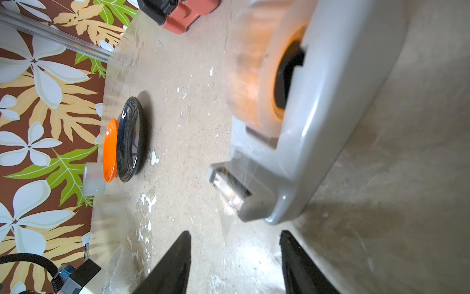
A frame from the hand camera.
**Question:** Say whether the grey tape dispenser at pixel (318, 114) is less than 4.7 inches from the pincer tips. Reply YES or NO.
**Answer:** YES

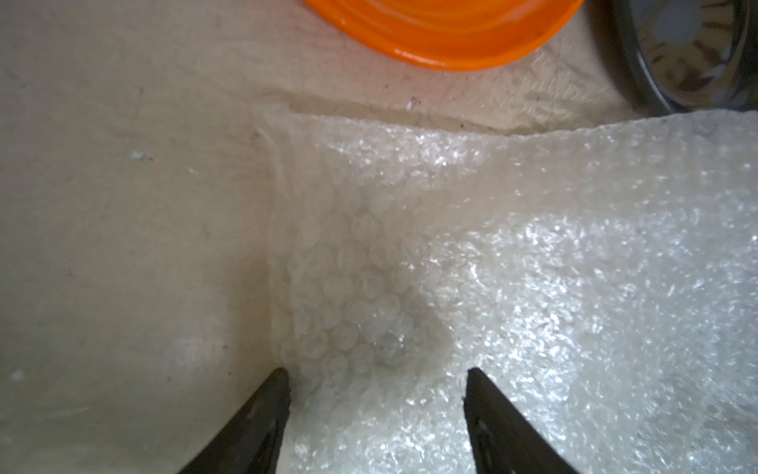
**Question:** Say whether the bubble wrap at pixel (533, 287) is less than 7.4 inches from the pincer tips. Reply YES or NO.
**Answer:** YES

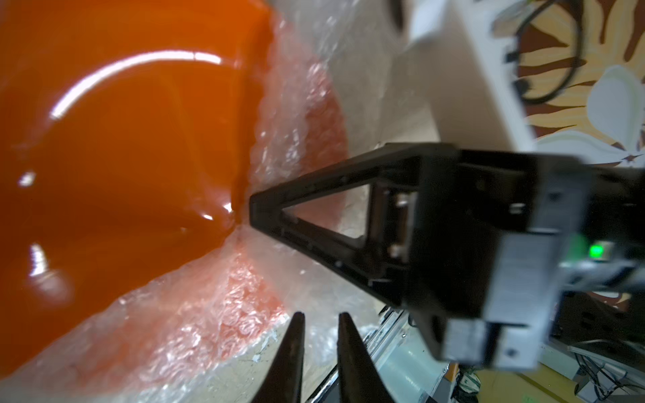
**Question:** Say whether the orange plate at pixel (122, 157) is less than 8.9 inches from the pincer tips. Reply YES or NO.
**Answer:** YES

